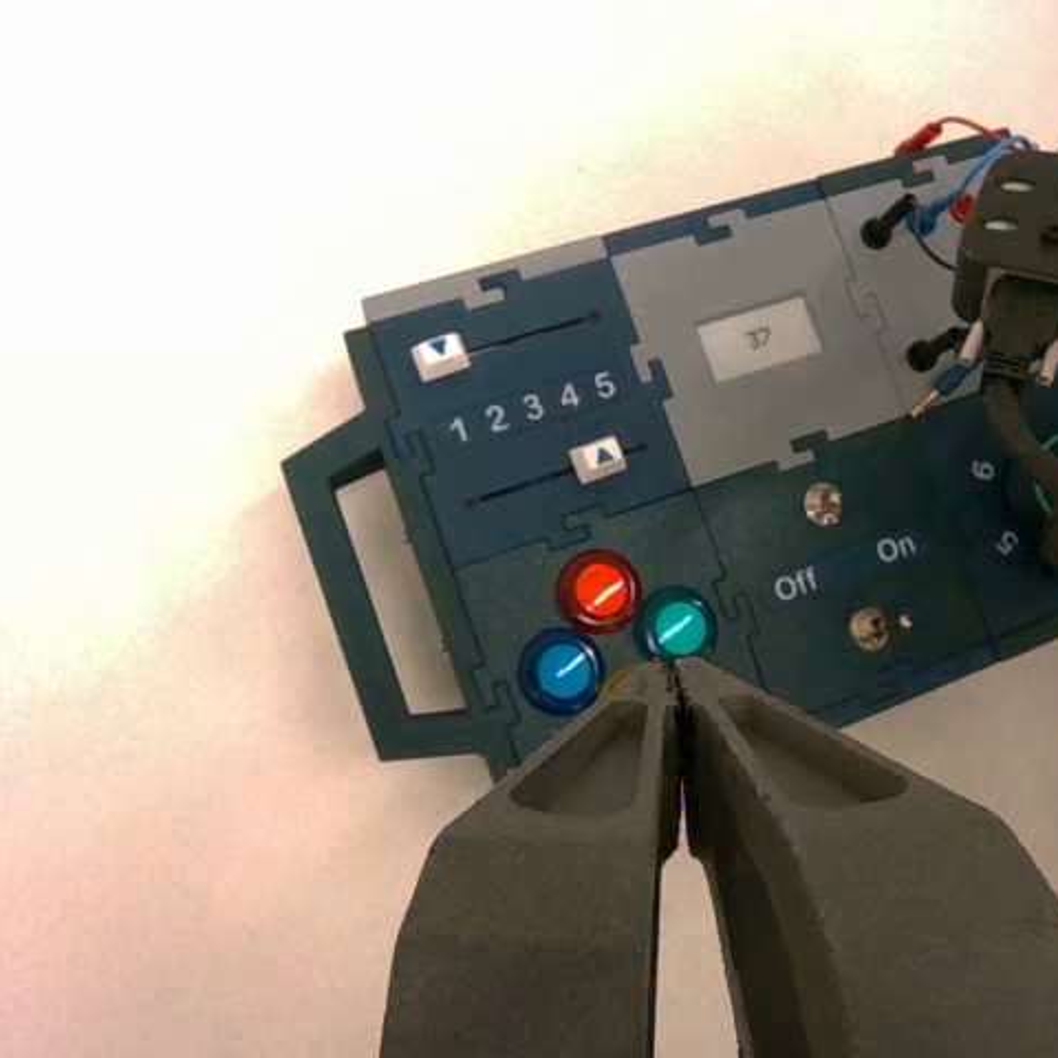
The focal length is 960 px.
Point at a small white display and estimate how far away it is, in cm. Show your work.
Location: (757, 336)
Endpoints: (706, 355), (812, 322)
Size in pixels = √((812 - 706)² + (355 - 322)²) = 111 px
True size ≈ 4.9 cm
Distance = focal length × true size / size in pixels = 960 × 4.9 / 111 = 42.4 cm
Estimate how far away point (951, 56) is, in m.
0.52
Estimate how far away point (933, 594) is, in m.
0.40
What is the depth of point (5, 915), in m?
0.38
